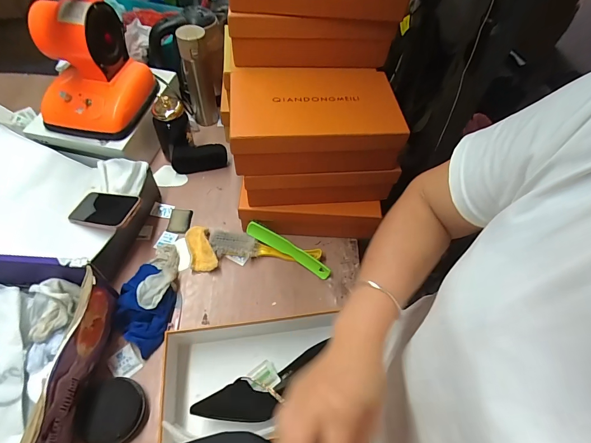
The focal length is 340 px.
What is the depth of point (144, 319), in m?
0.580
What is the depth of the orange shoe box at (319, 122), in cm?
62.0
